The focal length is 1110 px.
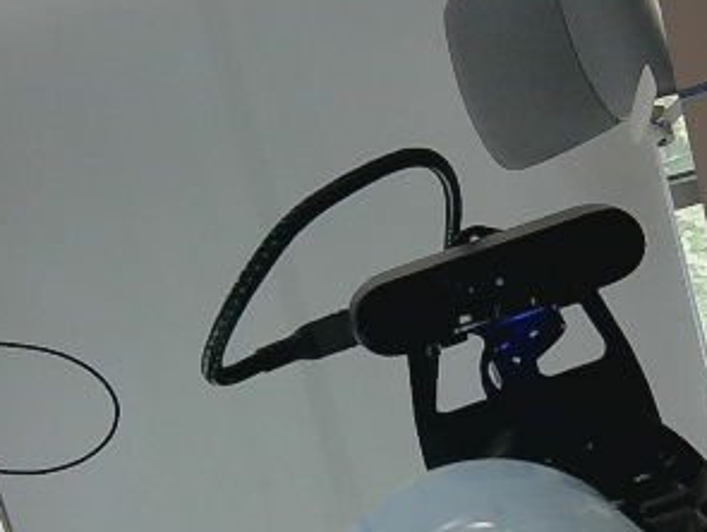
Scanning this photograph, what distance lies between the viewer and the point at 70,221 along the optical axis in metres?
2.503

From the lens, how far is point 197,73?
8.138 feet

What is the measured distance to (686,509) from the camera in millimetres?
239

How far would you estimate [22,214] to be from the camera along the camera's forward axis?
2.503 metres

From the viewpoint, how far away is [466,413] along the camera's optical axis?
0.327m

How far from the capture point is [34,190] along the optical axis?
2.498 meters

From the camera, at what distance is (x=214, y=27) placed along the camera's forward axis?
97.40 inches

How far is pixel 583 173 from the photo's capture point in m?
2.375

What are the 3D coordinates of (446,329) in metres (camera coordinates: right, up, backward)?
(0.027, -0.018, -0.318)

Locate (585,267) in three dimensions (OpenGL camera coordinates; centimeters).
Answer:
(6.7, 0.0, -31.8)

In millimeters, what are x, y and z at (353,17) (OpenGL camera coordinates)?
(3, 533, -2471)

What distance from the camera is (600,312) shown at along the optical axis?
1.048 feet
